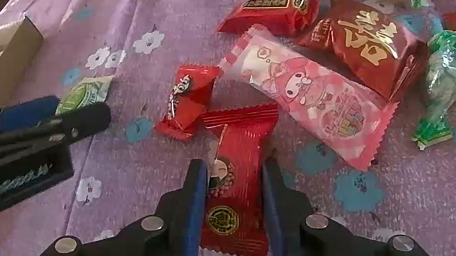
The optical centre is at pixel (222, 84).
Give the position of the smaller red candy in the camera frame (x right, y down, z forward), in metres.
(-0.022, 0.003, 0.149)
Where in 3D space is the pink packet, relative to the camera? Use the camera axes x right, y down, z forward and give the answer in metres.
(0.037, 0.001, 0.127)
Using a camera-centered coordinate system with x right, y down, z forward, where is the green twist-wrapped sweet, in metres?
(0.101, -0.006, 0.112)
